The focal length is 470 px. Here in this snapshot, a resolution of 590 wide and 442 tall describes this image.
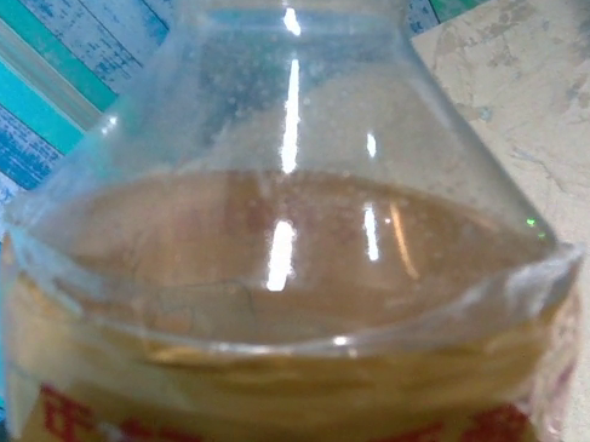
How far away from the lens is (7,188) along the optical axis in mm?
648

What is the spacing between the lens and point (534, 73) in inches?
17.66

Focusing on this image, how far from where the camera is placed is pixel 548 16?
1.588 feet

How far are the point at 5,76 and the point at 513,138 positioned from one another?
2.324 feet

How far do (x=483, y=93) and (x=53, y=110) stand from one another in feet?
2.140

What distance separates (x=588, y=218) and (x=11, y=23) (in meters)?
0.778

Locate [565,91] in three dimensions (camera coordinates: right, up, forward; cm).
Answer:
(23.0, 11.1, 41.7)

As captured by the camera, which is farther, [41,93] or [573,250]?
[41,93]

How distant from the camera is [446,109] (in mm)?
472

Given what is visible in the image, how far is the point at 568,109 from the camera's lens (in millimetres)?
404

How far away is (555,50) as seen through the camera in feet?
1.480

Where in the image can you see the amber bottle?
(282,327)

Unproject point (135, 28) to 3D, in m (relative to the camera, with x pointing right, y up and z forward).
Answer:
(-0.234, 0.282, 0.672)

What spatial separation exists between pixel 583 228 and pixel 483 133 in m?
0.132

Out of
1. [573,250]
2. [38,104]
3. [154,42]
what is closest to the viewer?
[573,250]

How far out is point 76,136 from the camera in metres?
0.782

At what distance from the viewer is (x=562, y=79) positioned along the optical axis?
42.6cm

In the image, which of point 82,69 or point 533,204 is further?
point 82,69
